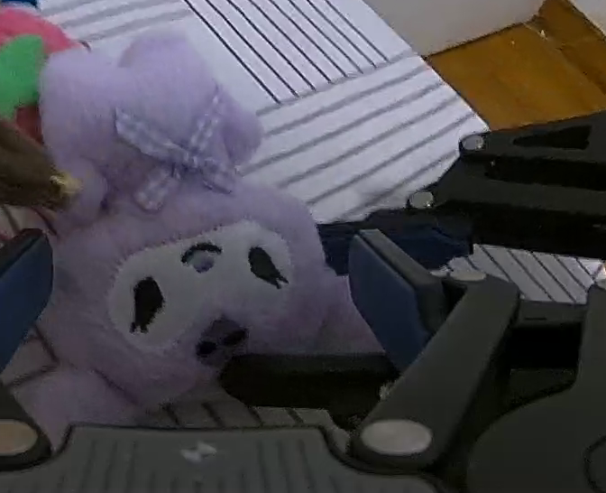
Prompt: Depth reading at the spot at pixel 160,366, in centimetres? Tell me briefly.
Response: The spot at pixel 160,366 sits about 16.6 centimetres away.

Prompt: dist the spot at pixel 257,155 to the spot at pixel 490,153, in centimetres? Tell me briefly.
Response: That's roughly 9.0 centimetres.

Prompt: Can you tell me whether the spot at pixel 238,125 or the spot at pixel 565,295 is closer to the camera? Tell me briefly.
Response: The spot at pixel 238,125, it seems.

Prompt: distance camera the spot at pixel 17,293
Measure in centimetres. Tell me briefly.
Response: 11.6 centimetres.

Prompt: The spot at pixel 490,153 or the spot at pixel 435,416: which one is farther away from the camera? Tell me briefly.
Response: Farther: the spot at pixel 490,153

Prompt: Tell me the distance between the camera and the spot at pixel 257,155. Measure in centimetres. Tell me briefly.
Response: I'd estimate 24.7 centimetres.

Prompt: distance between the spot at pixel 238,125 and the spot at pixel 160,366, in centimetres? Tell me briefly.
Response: roughly 6.5 centimetres

